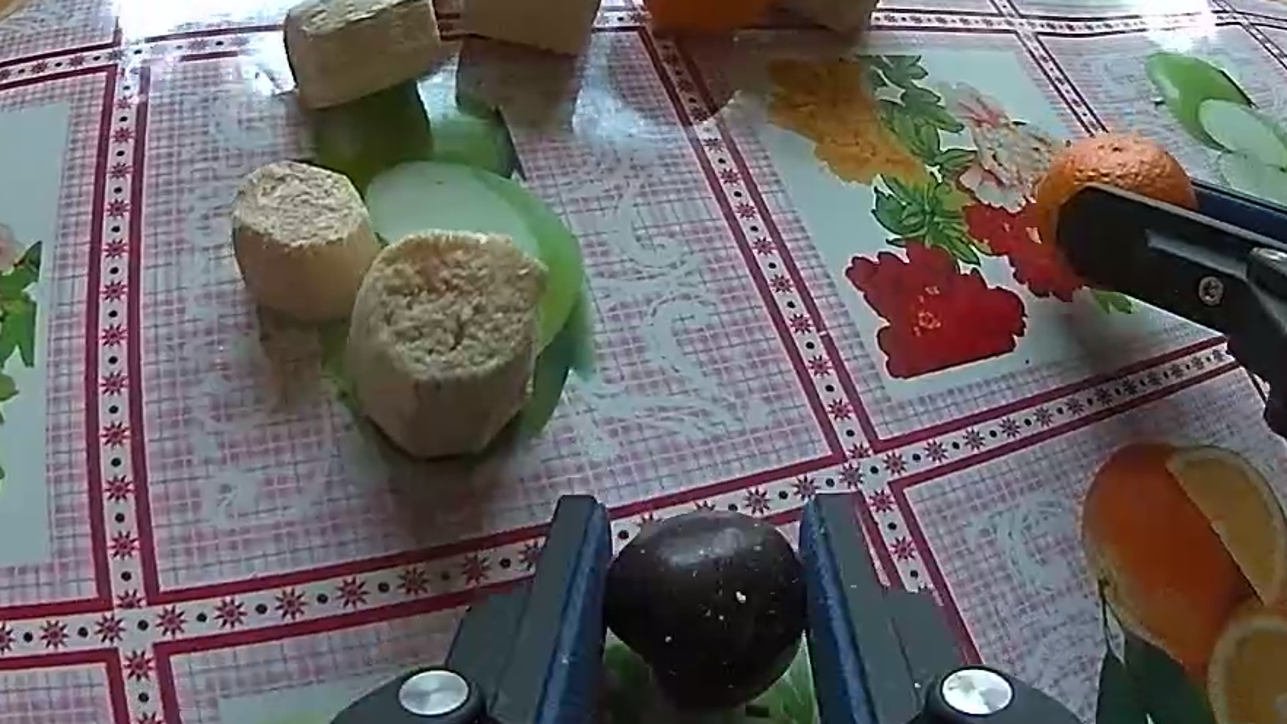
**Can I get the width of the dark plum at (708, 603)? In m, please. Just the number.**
0.025

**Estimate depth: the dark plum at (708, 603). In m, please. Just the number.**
0.109

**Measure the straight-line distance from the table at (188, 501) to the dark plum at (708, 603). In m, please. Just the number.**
0.080

